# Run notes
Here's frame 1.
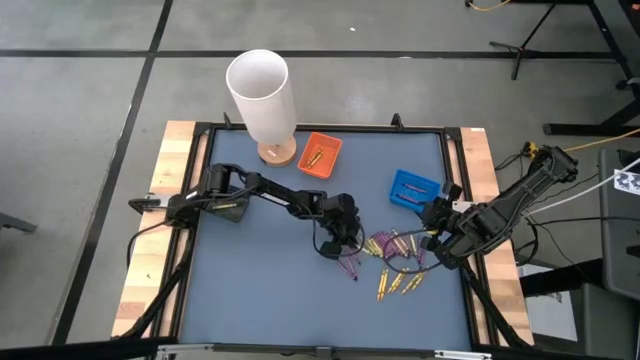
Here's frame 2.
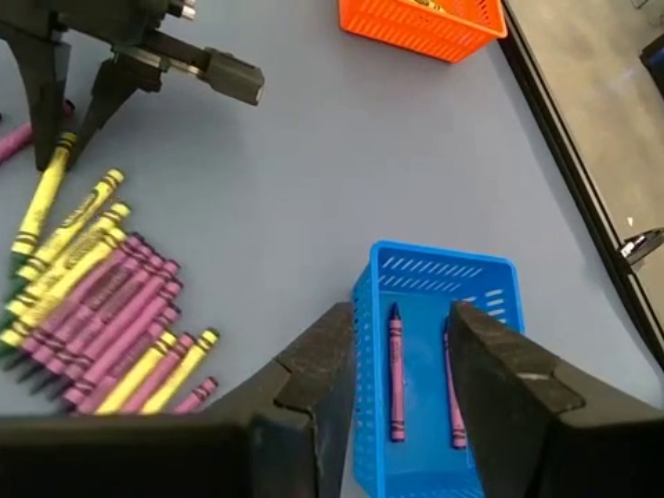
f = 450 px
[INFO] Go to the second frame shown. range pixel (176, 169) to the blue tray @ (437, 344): 22 cm
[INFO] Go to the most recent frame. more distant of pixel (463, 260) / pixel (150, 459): pixel (463, 260)
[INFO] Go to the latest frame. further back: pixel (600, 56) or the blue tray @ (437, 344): pixel (600, 56)
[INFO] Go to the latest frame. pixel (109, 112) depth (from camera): 27 cm
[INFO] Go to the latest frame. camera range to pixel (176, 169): 30 cm
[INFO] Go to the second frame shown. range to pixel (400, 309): 32 cm
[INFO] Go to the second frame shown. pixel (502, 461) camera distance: 8 cm
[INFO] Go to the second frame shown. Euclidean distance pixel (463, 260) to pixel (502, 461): 23 cm
